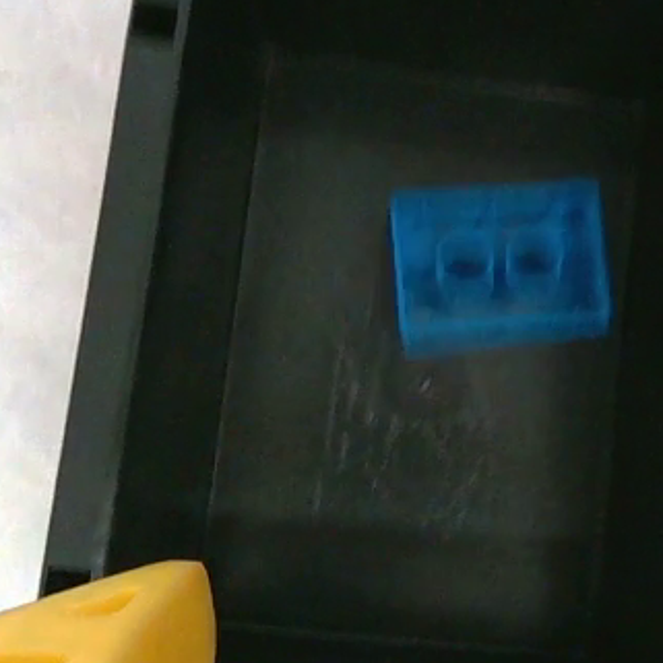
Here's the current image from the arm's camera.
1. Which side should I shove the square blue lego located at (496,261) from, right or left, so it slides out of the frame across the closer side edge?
Left.
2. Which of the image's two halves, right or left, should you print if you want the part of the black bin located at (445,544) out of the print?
Left.
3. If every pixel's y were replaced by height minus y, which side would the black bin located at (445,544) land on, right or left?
Right.
